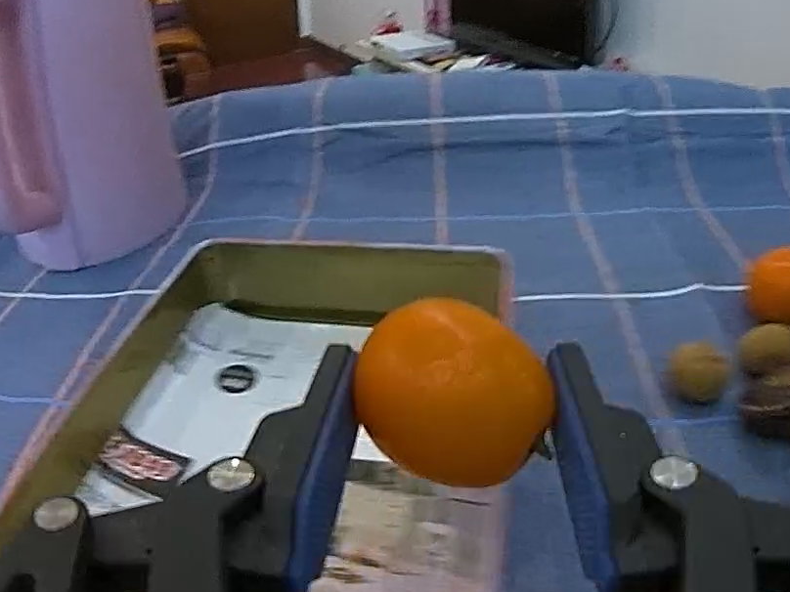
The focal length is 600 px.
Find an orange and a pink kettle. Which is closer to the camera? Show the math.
Orange: pixel (455, 399), depth ≈ 10.0 cm
Pink kettle: pixel (47, 33), depth ≈ 27.6 cm
Depths: 10.0 < 27.6
Closer to the camera: orange
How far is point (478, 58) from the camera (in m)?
2.030
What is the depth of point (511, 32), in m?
1.926
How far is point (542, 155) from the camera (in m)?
0.424
